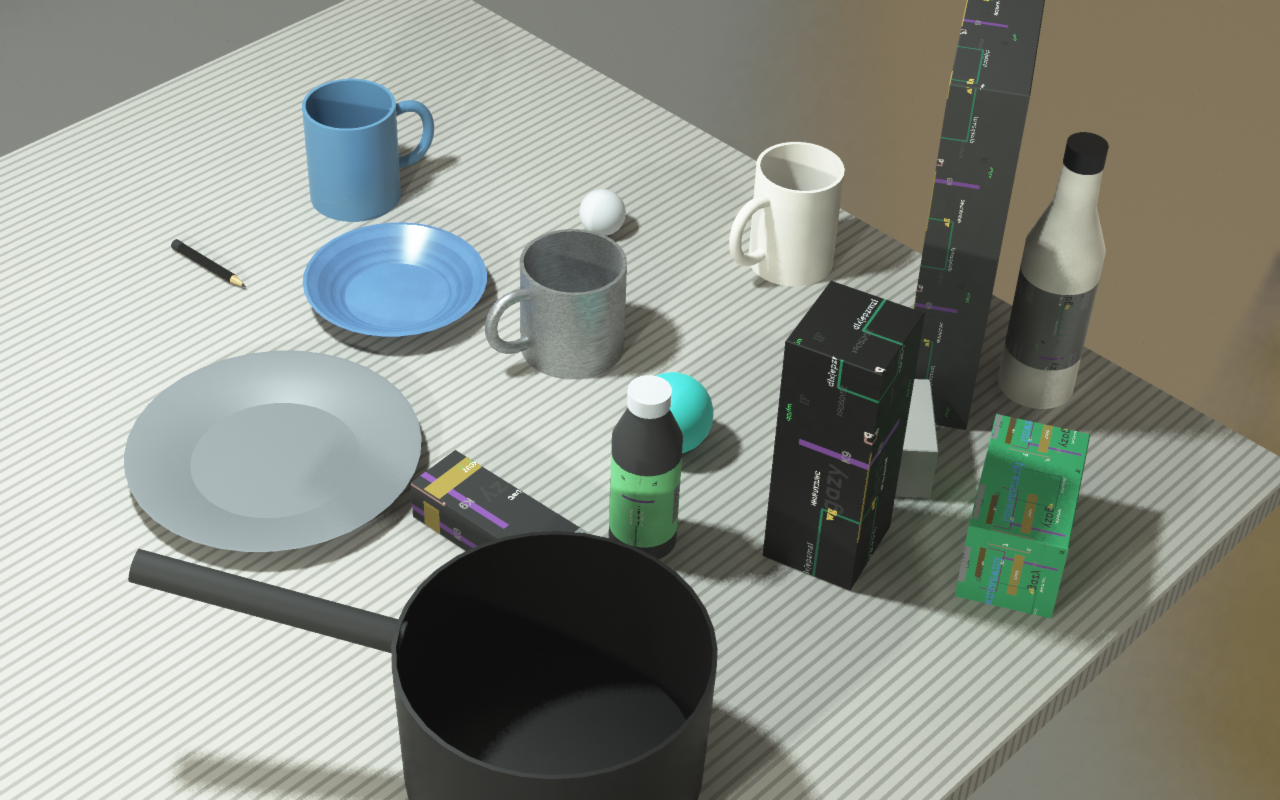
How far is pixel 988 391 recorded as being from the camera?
5.271 ft

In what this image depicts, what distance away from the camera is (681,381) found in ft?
4.954

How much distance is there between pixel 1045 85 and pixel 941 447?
86.16 inches

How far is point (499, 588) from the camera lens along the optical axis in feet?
4.372

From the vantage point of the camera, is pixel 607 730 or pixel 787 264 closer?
pixel 607 730

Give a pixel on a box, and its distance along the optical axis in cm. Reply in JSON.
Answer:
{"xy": [973, 195], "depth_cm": 142.8}

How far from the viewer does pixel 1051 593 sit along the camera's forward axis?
4.628 feet

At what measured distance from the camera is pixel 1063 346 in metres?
1.551

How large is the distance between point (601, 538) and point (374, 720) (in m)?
0.196

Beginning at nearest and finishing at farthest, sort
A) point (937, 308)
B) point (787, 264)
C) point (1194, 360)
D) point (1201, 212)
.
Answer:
1. point (937, 308)
2. point (787, 264)
3. point (1194, 360)
4. point (1201, 212)

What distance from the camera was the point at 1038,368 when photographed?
156.7 cm

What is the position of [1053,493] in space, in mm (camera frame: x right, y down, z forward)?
(290, 66, 1419)

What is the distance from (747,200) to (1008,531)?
0.504 meters

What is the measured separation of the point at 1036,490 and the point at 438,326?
49.3cm

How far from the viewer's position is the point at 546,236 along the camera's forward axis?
62.92 inches

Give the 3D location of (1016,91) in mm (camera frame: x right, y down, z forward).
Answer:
(255, -209, 1370)

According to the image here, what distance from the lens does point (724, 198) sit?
1788 millimetres

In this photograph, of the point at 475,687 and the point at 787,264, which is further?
the point at 787,264
